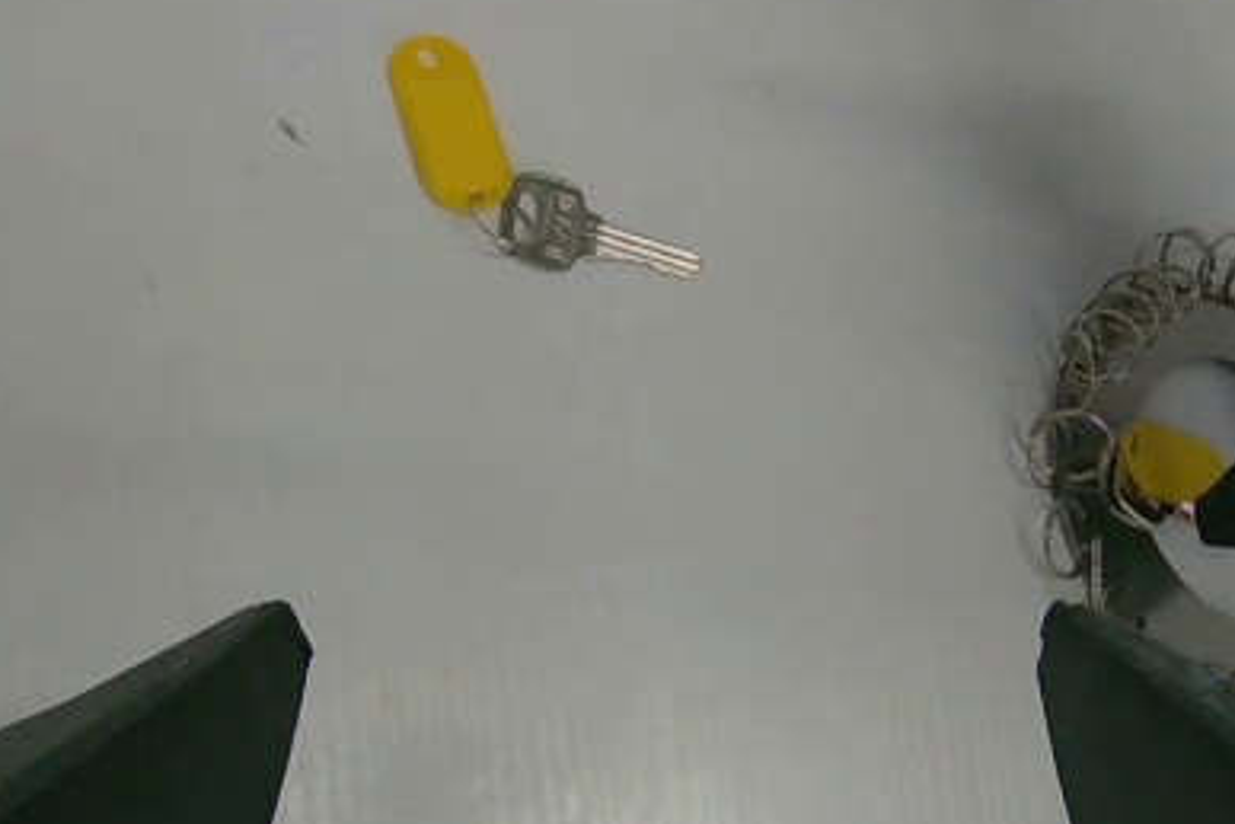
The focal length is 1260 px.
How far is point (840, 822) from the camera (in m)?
0.298
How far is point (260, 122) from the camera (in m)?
0.287
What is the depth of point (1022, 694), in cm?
32.9
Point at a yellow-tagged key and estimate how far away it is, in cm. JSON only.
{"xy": [435, 81], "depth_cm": 30.5}
